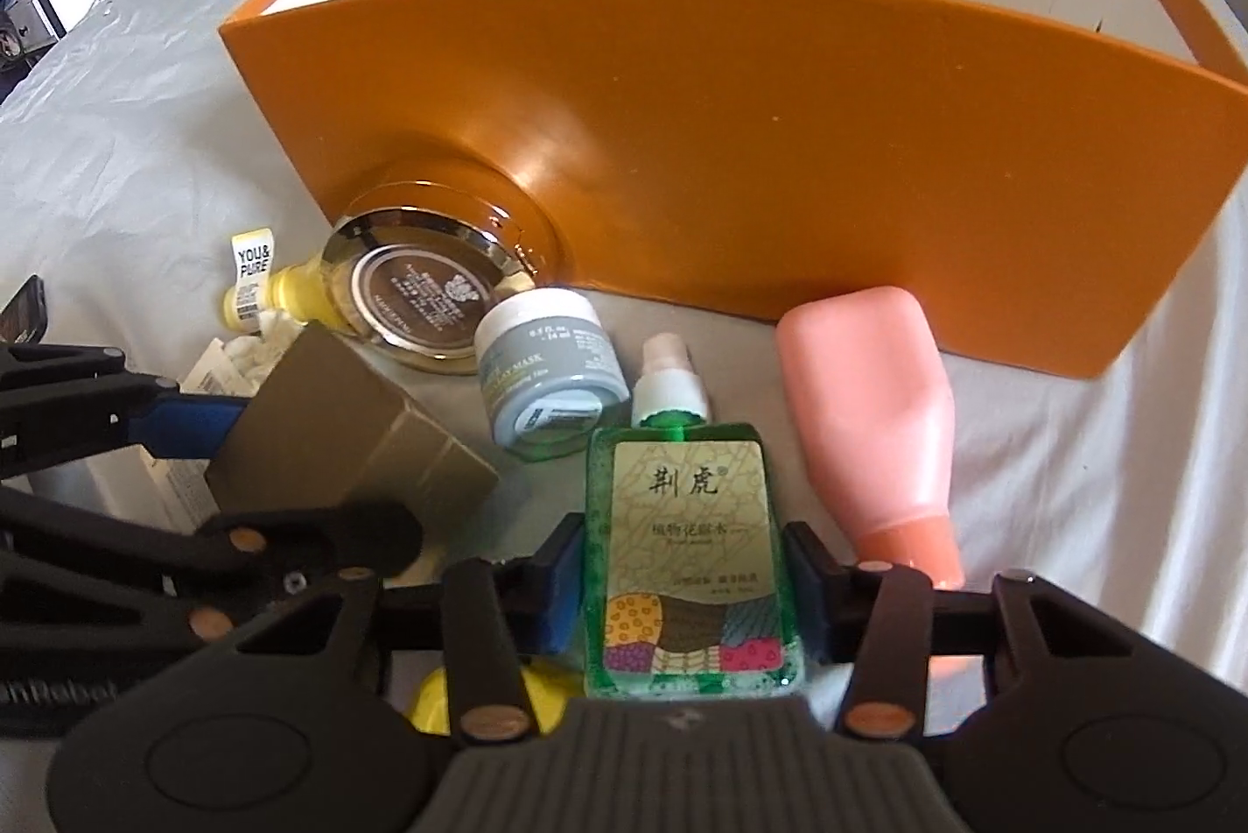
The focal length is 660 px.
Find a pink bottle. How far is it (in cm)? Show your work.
Location: (865, 399)
Edge pixels: (805, 463), (955, 428)
Apparent size = √((955 - 805)² + (463 - 428)²) = 154 px
Actual size ≈ 3.9 cm
Distance from the camera = focal length × actual size / apparent size = 660 × 3.9 / 154 = 16.7 cm
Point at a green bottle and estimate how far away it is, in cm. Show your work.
Location: (688, 522)
Edge pixels: (586, 533), (778, 527)
Apparent size = √((778 - 586)² + (533 - 527)²) = 192 px
Actual size ≈ 3.9 cm
Distance from the camera = focal length × actual size / apparent size = 660 × 3.9 / 192 = 13.4 cm
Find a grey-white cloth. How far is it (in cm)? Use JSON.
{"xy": [1138, 487], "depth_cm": 17.1}
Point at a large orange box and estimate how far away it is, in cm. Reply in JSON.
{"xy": [745, 119], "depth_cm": 14.5}
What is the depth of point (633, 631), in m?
0.115
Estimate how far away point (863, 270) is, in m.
0.179
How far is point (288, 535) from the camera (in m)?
0.110
